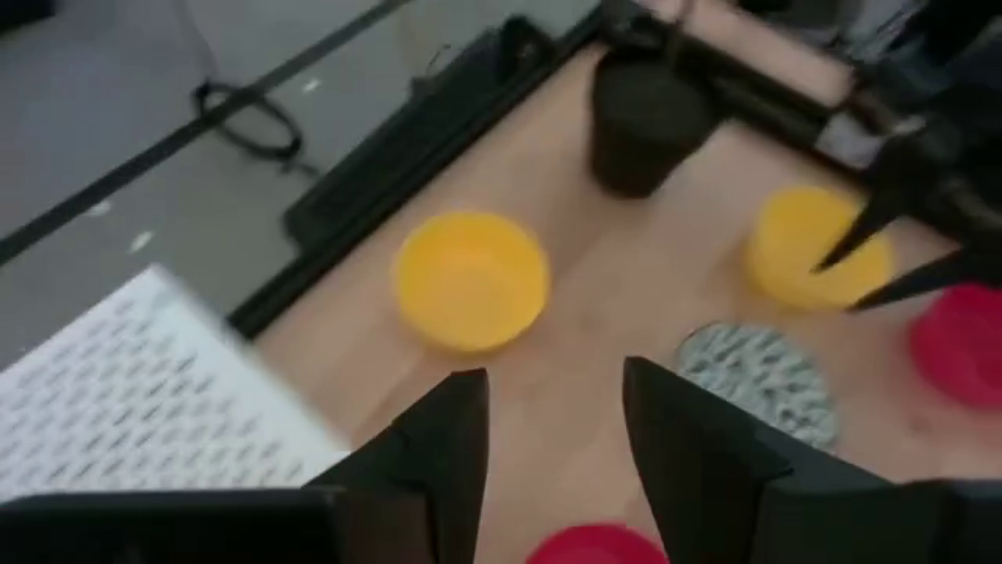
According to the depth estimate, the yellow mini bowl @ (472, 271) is 441 mm from the camera.
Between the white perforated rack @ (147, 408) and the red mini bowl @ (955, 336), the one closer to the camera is the white perforated rack.
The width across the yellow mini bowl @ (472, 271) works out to 119 mm.
